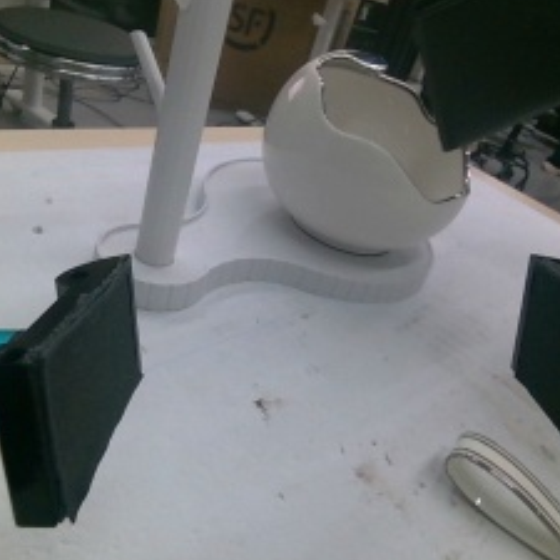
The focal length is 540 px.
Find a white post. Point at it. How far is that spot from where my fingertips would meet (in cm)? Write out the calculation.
Where the fingertips would meet: pixel (324, 319), depth ≈ 11.4 cm
White post: pixel (202, 16), depth ≈ 21.2 cm
Ahead = object depth − fingertip depth = 21.2 − 11.4 = 9.8 cm
Right of the fingertips ≈ -4.0 cm
Down from the fingertips ≈ -11.3 cm
Straight-line distance = √(ahead² + right² + down²) = √(9.8² + (-4.0)² + (-11.3)²) = 15.5 cm
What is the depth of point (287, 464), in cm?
21.1
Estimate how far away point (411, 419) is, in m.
0.255
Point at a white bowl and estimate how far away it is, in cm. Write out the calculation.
Pixel: (369, 182)
Opposite edges: (293, 78), (422, 242)
Size in pixels = √((422 − 293)² + (242 − 78)²) = 209 px
Physical size ≈ 12.3 cm
Distance from the camera = focal length × physical size / size in pixels = 540 × 12.3 / 209 = 31.8 cm
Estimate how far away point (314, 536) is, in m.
0.189
